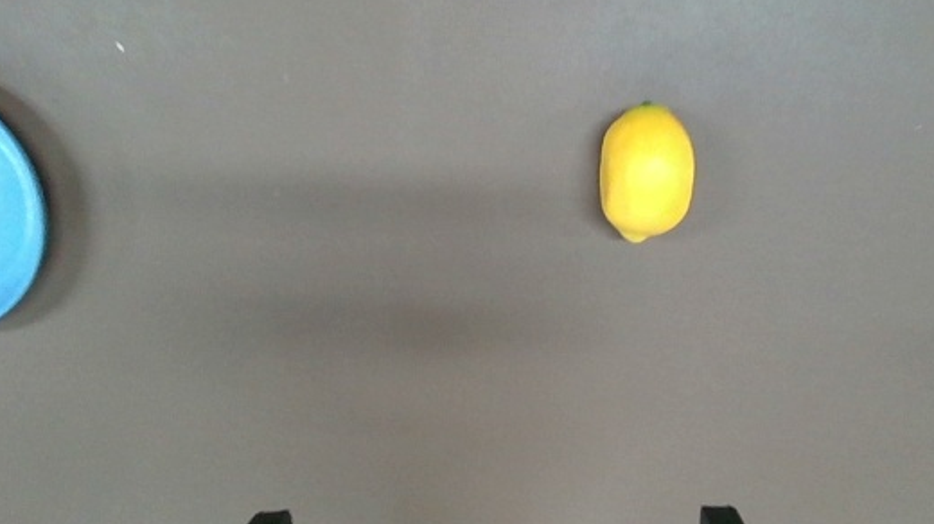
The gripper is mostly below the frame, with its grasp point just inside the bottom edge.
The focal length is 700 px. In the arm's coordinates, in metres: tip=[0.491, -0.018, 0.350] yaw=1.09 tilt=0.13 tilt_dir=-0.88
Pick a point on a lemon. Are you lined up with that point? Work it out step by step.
Lemon: pixel (649, 153)
Where the gripper would land: (547, 238)
Gap right in the picture ≈ 0.066 m
Gap up in the picture ≈ 0.065 m
Picture right, in the arm's axes = (cos(yaw), sin(yaw)) = (cos(1.09), sin(1.09)) = (0.462, 0.887)
Picture up, in the arm's axes = (-sin(yaw), cos(yaw)) = (-0.887, 0.462)
Move = gap right · picture right + gap up · picture up = 0.066 · (0.462, 0.887) + 0.065 · (-0.887, 0.462) = (-0.027, 0.089) m
Target = tip + move = (0.491, -0.018) + (-0.027, 0.089) = (0.464, 0.071) m
Distance to move = √((-0.027)² + 0.089²) = 0.093 m
Lined up (within 0.02 m)? 0.093 ≥ 0.02, so no
